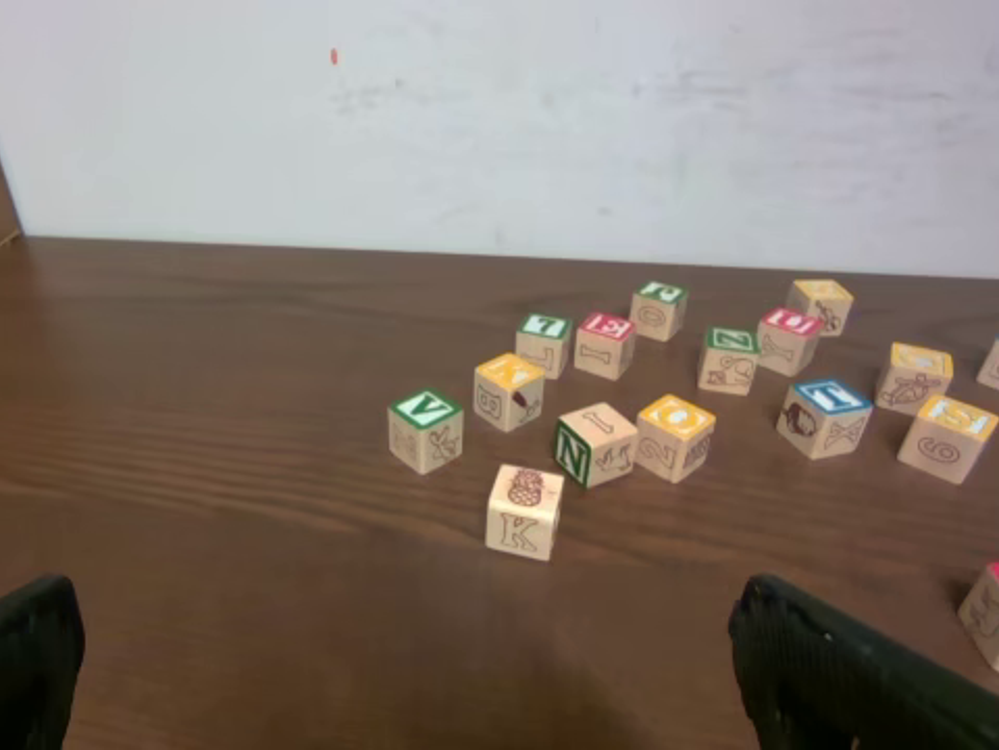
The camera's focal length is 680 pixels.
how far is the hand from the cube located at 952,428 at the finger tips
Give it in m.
0.370
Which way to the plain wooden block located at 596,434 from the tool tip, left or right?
right
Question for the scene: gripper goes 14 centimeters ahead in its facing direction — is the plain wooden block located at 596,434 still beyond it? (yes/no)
yes
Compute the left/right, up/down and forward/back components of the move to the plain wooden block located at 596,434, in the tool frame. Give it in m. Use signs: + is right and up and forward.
[0.099, -0.104, 0.222]
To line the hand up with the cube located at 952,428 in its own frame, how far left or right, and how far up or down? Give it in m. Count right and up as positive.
[0.279, -0.100]
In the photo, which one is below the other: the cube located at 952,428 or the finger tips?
the finger tips
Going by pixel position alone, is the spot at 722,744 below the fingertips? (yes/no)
yes
